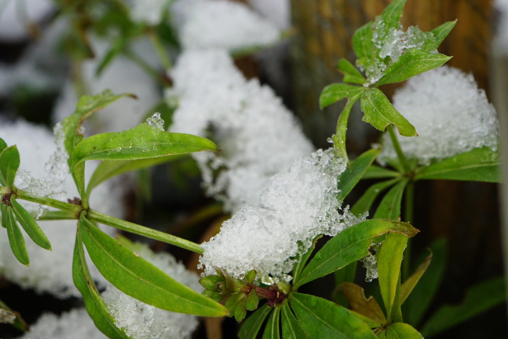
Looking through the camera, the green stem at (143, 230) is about 14.2 cm away.
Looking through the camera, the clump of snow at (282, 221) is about 14.9 cm away.
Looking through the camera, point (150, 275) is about 12.9 cm away.
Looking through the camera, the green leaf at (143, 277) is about 13.0 cm away.
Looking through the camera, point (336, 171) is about 15.1 cm away.
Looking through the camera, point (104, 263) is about 13.6 cm away.
